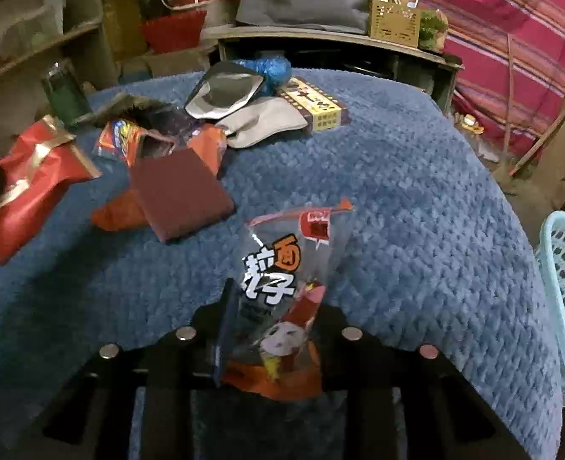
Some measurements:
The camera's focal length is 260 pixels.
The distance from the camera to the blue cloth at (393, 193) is 19cm.
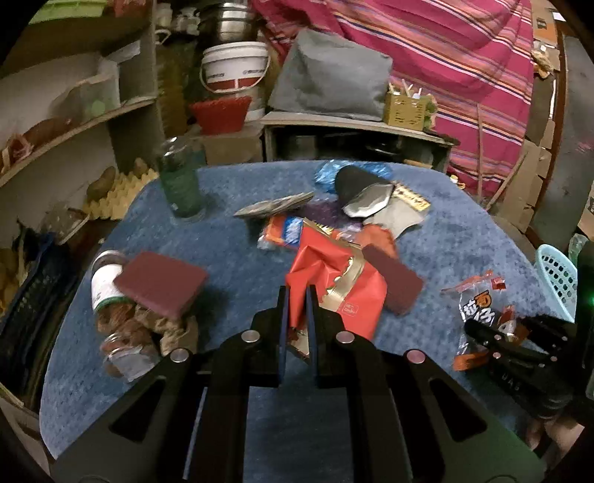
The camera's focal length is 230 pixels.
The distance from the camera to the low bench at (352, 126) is 71cm.
